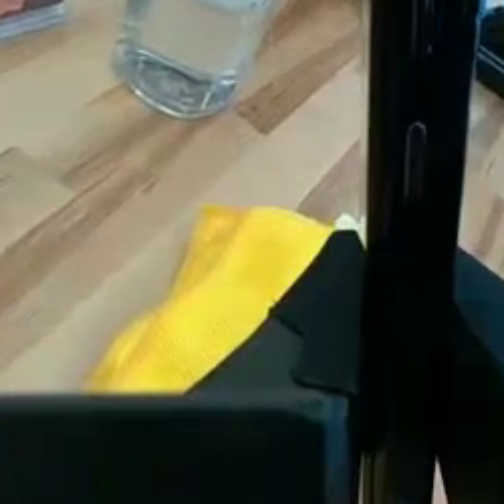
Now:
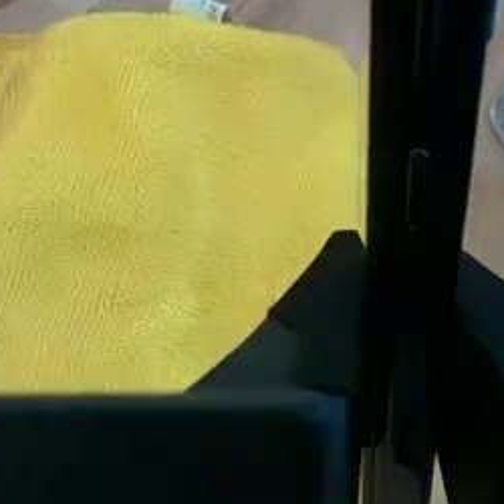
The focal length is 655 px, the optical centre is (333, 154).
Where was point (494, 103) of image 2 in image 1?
hidden
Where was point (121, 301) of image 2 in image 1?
out of view
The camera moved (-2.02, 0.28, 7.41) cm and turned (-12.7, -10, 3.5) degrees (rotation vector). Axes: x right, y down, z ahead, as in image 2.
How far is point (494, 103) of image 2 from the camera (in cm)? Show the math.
Same point in image 1: hidden, so can't triangulate
Depth by eye ≈ 30.2 cm
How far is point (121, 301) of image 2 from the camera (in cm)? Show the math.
Same point in image 1: out of view, so can't triangulate
Depth by eye ≈ 21.7 cm
